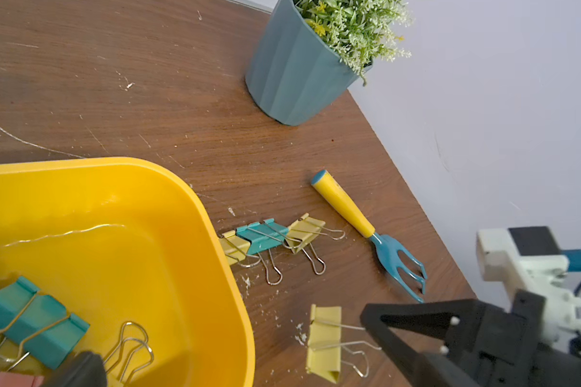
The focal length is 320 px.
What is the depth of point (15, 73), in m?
0.271
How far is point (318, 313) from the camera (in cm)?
27.6
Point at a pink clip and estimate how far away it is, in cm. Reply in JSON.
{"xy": [7, 386], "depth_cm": 16.6}
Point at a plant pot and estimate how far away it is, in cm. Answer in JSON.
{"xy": [297, 76], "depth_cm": 37.3}
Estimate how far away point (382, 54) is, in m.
0.366
